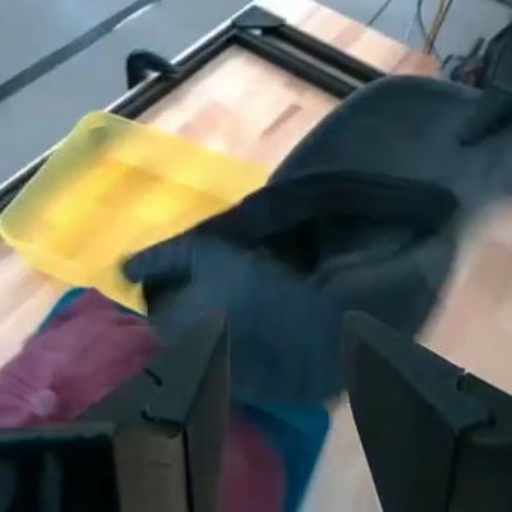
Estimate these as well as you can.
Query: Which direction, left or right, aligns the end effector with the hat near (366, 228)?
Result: right
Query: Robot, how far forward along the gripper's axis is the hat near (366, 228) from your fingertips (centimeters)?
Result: 13 centimeters
